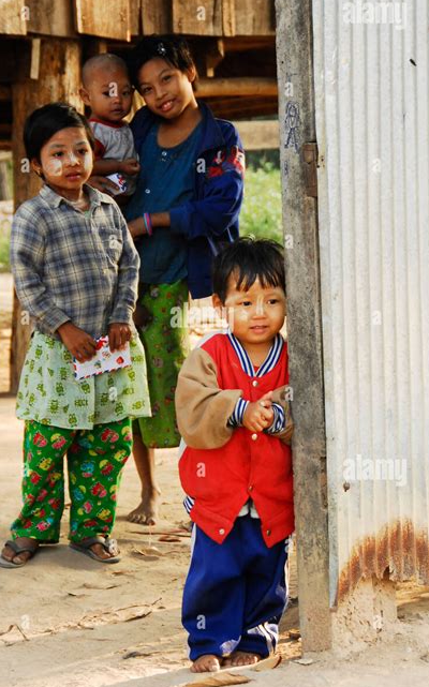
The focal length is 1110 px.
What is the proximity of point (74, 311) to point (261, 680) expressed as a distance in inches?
68.2

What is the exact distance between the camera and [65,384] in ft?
14.4

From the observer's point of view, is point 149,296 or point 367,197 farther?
point 149,296

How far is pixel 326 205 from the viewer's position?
331 cm

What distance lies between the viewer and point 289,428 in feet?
11.3

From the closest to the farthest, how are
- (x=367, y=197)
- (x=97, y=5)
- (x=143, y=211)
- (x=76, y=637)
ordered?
1. (x=367, y=197)
2. (x=76, y=637)
3. (x=143, y=211)
4. (x=97, y=5)

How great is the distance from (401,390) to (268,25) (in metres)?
3.79

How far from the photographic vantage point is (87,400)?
4412mm

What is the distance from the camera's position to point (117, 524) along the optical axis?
16.9 ft

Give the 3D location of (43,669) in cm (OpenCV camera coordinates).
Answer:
(-55, 105, 359)

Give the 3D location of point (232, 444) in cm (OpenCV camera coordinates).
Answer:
(5, 31, 345)

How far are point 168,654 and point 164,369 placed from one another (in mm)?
1593

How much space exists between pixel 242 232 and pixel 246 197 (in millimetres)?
1027

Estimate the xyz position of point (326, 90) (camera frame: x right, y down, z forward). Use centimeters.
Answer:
(33, -75, 329)

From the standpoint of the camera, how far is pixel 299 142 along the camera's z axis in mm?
3330

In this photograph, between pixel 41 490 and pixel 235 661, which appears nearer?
pixel 235 661

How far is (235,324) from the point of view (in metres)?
3.50

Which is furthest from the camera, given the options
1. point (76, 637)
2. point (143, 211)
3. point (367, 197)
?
point (143, 211)

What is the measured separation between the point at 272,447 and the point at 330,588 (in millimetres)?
464

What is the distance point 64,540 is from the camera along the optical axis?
4.84 metres

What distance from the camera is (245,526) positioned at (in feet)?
11.4

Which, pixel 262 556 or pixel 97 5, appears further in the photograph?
pixel 97 5

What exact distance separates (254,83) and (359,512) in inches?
210
